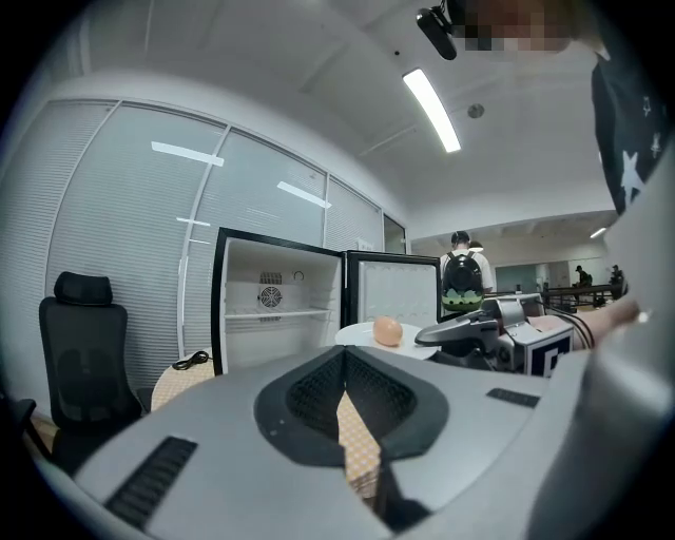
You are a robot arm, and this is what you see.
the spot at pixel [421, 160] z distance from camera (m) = 2.59
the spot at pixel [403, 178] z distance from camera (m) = 3.11
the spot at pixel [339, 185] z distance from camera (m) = 1.76
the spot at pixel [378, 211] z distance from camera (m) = 2.31
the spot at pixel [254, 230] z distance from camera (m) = 1.08
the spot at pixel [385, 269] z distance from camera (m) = 0.57
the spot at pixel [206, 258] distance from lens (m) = 0.85
